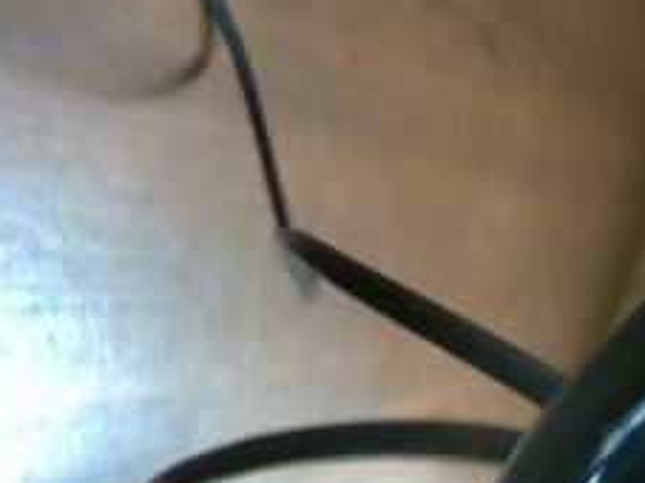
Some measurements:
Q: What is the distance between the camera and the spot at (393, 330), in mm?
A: approximately 532 mm
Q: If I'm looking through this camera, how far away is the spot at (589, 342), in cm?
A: approximately 84.0 cm
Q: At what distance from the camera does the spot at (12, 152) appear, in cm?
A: approximately 30.6 cm
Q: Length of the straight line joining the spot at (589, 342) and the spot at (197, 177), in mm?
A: approximately 569 mm
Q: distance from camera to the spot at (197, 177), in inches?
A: approximately 14.5 in
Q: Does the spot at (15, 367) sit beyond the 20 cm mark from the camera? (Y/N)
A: Y
